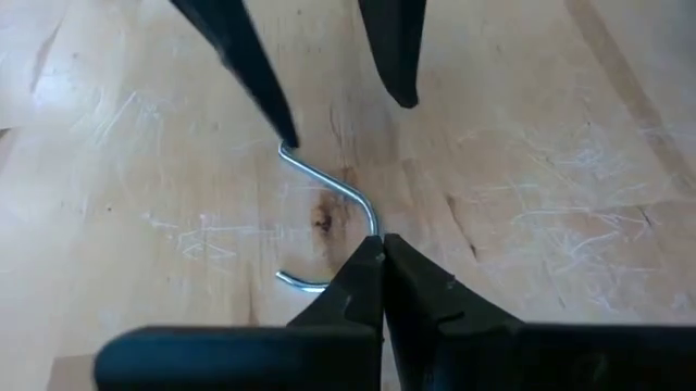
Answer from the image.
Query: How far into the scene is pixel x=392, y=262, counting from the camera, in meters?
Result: 0.085 meters
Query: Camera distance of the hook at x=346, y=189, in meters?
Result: 0.131 meters
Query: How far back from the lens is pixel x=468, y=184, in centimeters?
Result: 12.8 centimeters
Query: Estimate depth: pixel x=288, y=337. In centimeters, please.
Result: 3.4 centimeters
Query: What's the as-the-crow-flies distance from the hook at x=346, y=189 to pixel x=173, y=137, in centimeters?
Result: 8.0 centimeters
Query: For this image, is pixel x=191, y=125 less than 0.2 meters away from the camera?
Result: yes
